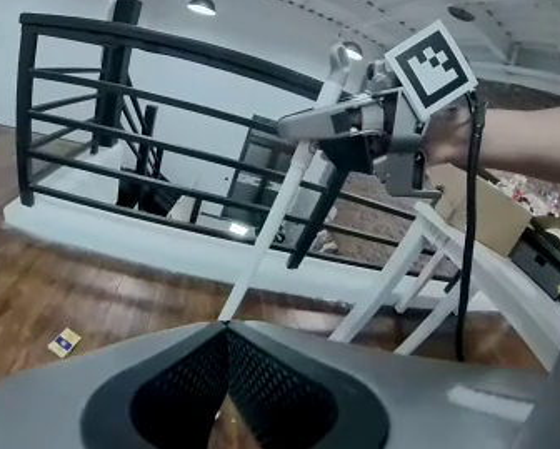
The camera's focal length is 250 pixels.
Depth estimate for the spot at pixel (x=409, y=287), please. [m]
1.613m
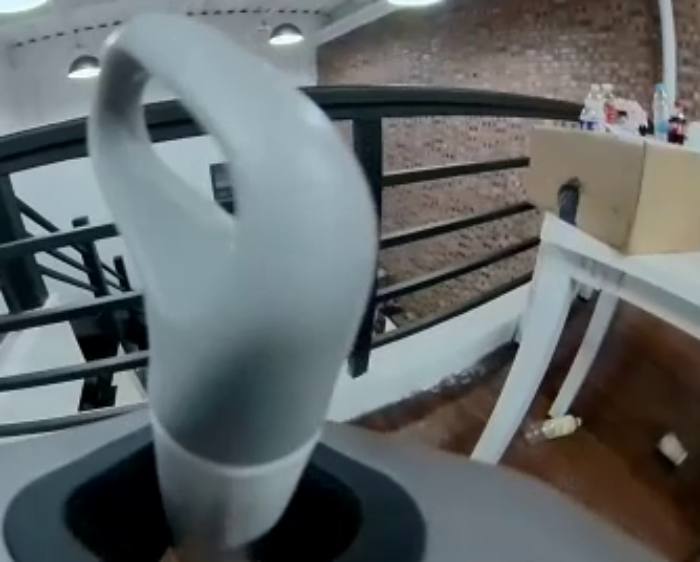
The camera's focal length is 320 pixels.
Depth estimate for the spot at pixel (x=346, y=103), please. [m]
0.668m
